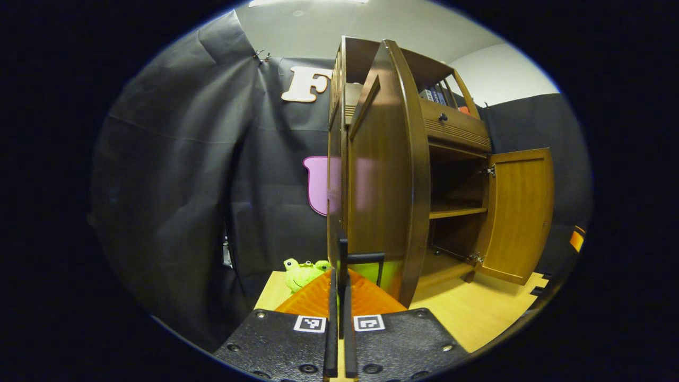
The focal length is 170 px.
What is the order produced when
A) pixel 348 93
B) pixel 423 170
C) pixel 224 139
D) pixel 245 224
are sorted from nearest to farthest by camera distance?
pixel 423 170 < pixel 348 93 < pixel 224 139 < pixel 245 224

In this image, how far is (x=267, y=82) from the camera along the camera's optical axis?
2.166 ft

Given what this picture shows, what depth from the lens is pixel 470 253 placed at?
0.513m

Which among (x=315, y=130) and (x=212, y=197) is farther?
(x=315, y=130)

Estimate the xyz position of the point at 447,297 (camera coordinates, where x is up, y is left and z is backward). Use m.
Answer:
(-0.425, -0.394, -0.400)

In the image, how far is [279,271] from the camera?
2.205ft

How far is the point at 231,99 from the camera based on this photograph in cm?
46.2

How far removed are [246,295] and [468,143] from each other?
1.102 m

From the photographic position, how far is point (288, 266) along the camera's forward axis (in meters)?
0.440

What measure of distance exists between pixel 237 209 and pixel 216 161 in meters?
0.257

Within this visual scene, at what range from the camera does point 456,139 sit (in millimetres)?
386

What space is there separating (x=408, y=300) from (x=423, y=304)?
0.520 metres

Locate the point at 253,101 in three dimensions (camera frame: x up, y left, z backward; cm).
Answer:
(48.8, 39.7, -60.9)

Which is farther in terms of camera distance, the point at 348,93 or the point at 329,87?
the point at 329,87

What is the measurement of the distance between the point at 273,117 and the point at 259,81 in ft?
0.978

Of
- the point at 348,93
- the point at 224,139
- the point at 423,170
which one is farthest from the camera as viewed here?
the point at 224,139

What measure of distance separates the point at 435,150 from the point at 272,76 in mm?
908

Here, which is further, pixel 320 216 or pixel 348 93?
pixel 320 216

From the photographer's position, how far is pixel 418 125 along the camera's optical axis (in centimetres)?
8.1

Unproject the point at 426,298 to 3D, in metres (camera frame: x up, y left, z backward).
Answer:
(-0.422, -0.313, -0.431)

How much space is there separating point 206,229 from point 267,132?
52.1 centimetres

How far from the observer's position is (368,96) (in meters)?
0.163

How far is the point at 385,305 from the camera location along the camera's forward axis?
0.072m
